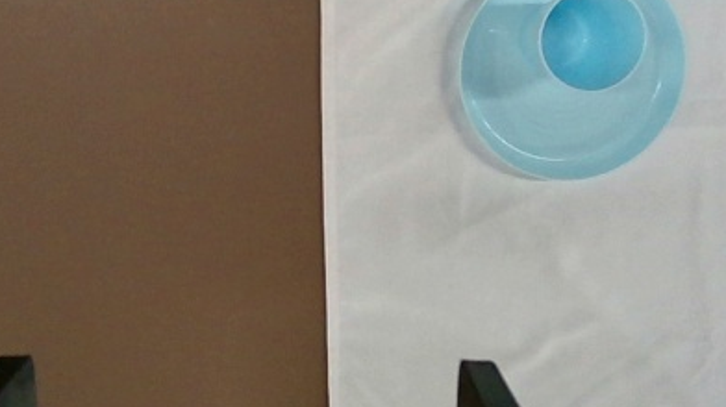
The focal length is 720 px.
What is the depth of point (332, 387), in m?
0.65
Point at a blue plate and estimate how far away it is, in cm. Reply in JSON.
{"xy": [554, 130], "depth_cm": 60.7}
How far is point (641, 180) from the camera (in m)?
0.62
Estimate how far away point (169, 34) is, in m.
0.60
